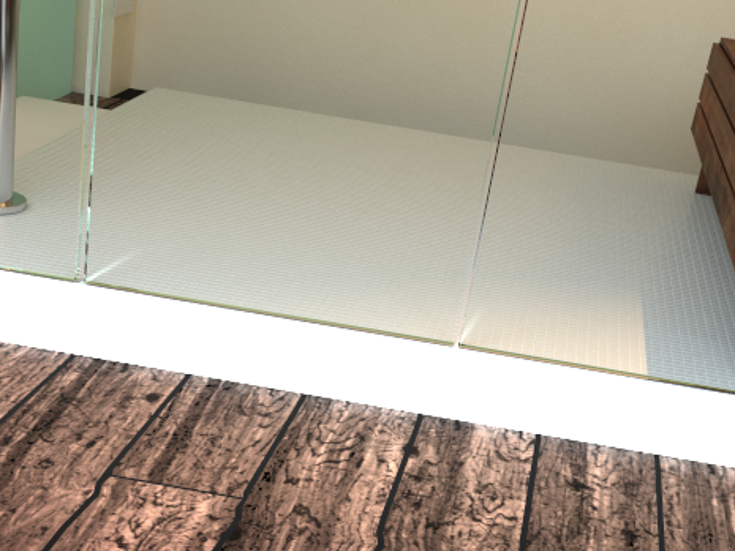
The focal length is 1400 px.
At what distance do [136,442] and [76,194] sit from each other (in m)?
0.49

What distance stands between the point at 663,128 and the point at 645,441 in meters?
0.55

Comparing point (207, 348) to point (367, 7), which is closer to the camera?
point (367, 7)

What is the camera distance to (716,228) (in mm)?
2321

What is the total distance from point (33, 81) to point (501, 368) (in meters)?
0.93

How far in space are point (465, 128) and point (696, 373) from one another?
0.58 meters

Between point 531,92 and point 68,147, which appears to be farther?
point 68,147

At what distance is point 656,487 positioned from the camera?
91.2 inches

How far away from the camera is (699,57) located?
2242 millimetres

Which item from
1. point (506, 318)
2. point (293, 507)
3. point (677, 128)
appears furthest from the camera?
point (506, 318)

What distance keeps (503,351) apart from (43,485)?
2.74 ft

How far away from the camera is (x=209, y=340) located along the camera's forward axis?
2503 mm

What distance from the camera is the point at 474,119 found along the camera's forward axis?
2327 mm

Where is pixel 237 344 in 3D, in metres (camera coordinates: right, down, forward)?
(-0.23, 0.12, 2.50)

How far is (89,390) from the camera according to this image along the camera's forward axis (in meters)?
2.40

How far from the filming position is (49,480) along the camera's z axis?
6.79 ft

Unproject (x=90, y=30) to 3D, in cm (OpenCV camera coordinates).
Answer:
(-45, -40, 239)

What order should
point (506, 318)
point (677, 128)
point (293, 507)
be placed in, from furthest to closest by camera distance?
1. point (506, 318)
2. point (677, 128)
3. point (293, 507)

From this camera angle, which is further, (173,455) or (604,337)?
(604,337)

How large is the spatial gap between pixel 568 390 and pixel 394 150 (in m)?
0.51

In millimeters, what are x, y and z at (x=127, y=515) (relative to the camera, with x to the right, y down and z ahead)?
(-344, 344, 1997)

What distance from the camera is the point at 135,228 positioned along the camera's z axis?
8.14 feet

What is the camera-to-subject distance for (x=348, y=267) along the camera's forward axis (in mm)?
2445
